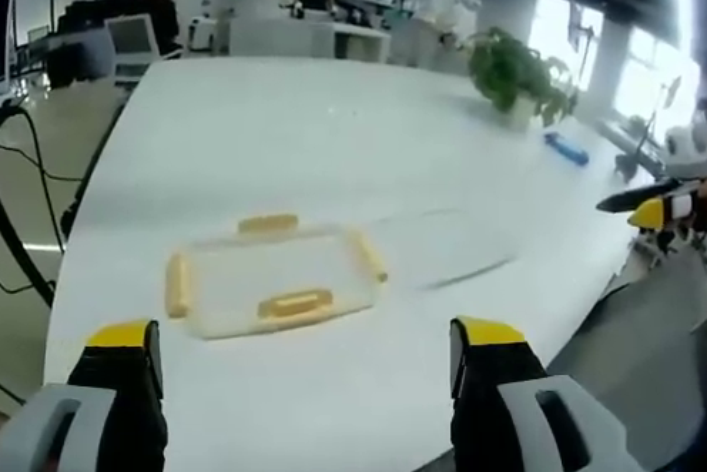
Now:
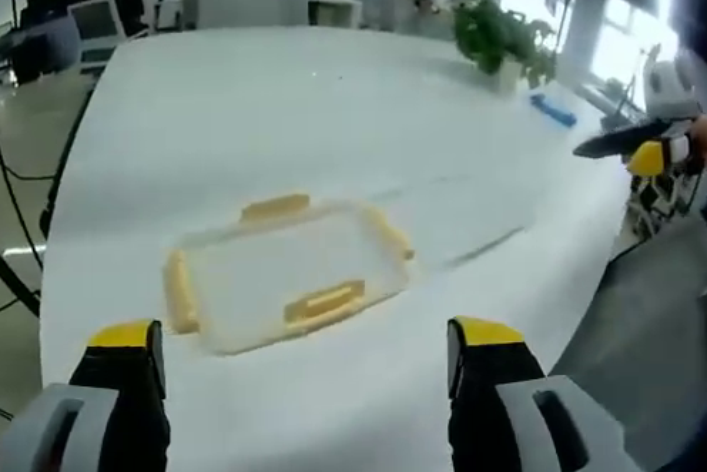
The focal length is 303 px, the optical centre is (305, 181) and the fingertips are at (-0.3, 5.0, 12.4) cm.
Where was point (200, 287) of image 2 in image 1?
[195, 282]
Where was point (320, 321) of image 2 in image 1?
[290, 322]
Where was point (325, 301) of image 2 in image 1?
[293, 304]
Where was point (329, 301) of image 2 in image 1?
[297, 304]
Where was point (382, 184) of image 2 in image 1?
[372, 212]
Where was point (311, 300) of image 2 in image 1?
[280, 300]
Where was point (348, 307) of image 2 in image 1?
[317, 313]
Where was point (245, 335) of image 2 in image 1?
[226, 326]
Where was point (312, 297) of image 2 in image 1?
[282, 298]
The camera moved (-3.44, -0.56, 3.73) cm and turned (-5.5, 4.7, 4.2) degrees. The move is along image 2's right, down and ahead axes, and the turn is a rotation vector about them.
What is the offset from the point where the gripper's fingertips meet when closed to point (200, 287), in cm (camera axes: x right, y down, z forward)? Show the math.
In image 1: (195, 282)
Lens distortion: too large to triangulate
Estimated depth ≈ 21.8 cm
Right of the camera ≈ -8.3 cm
Down from the camera ≈ 8.3 cm
From the fingertips = (right, down, depth) - fingertips = (-8.3, 8.3, 21.8) - (-0.3, 5.0, 12.4) = (-8.0, 3.3, 9.4) cm
Between the fingers? no
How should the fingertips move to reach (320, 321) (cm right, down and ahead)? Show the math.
In image 1: (290, 322)
Lens distortion: small
Without the rotation = (290, 322) rotated by (5.5, -4.7, -4.2) degrees = (275, 290)
Disparity in x = 275 - 320 = -45 px
Pixels from centre = 275 - 305 = -30 px
Depth = (focal length × move right - pixels from centre × move ahead) / disparity = (303 × (-3.44) - (-30) × 3.73) / (-45) = (-1042.32 - (-111.9)) / (-45) = -930.42 / (-45) = 20.7 cm
Right of the camera ≈ 1.0 cm
Down from the camera ≈ 10.3 cm
From the fingertips = (right, down, depth) - fingertips = (1.0, 10.3, 20.7) - (-0.3, 5.0, 12.4) = (1.3, 5.3, 8.3) cm
Between the fingers? no
